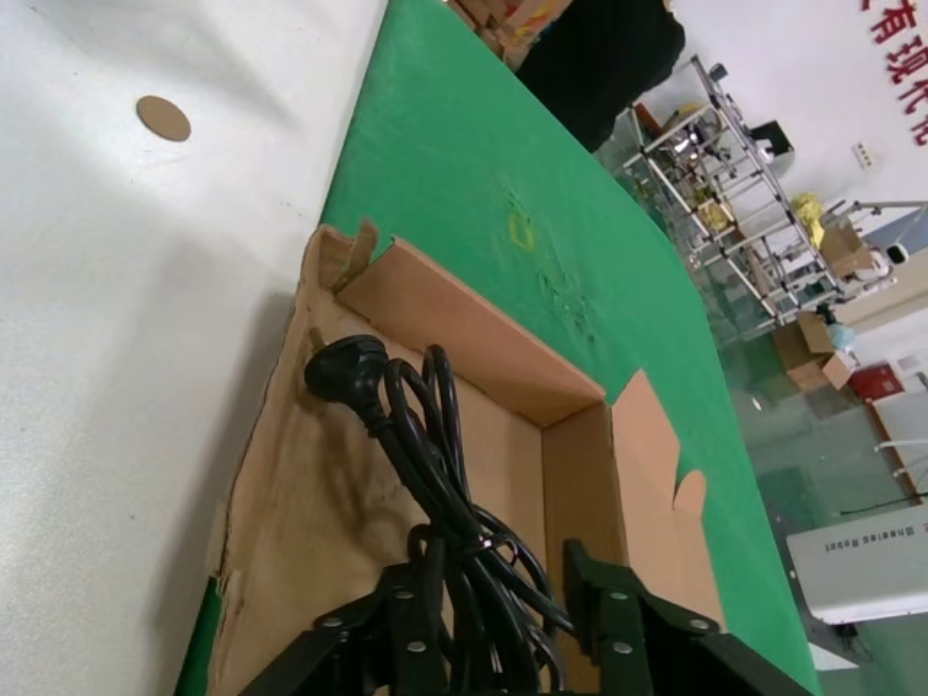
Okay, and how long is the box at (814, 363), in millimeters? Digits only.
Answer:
601
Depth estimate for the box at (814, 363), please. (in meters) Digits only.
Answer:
4.69
